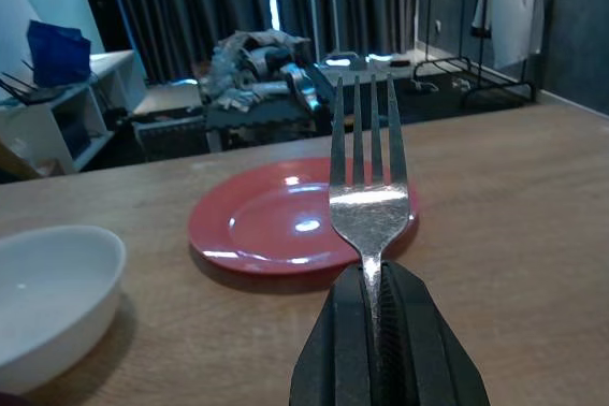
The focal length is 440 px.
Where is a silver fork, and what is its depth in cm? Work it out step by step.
Location: (370, 212)
Edges: (330, 207), (409, 207)
Size in pixels = 409 - 330 = 79 px
Physical size: about 2.4 cm
Depth = focal length * physical size / size in pixels = 440 * 2.4 / 79 = 13.4 cm
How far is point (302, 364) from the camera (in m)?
0.08
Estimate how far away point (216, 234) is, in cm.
37.4
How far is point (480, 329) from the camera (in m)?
0.27
